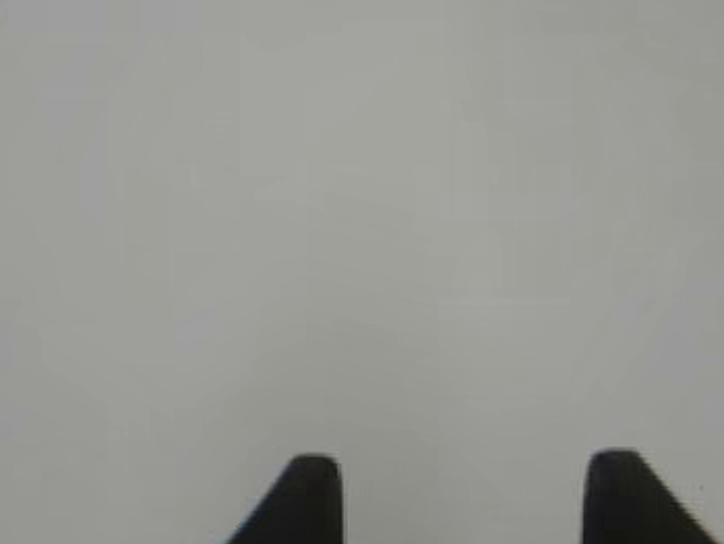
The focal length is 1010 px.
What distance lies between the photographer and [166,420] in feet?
1.302

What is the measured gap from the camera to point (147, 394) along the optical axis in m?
0.407

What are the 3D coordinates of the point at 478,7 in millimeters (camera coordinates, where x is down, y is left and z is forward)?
(-152, -67, 574)

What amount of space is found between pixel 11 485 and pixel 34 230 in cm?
13.6

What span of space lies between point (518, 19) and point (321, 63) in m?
0.113

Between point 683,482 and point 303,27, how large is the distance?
342 millimetres

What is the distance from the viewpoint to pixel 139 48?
1.889 ft

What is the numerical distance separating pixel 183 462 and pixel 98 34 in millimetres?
303

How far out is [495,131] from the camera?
0.494 m

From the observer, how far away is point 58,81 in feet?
1.838

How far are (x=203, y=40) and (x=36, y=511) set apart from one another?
29.4 centimetres

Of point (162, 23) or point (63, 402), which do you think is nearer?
point (63, 402)

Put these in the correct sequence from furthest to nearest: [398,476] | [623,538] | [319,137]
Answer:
[319,137] > [398,476] > [623,538]

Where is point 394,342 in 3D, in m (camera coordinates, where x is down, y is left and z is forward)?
(0.028, -0.013, 0.410)

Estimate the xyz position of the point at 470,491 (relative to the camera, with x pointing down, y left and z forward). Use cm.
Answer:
(7.7, -3.8, 36.0)

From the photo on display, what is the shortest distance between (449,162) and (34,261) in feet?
0.633

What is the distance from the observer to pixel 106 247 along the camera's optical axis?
0.467 meters

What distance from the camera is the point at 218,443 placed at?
38.7cm

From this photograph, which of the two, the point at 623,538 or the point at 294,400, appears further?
the point at 294,400

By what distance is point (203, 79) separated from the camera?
54.9 cm

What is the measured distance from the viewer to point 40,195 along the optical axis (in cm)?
49.6

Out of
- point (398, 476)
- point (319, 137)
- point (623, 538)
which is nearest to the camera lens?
point (623, 538)

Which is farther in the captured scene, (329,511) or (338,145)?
(338,145)
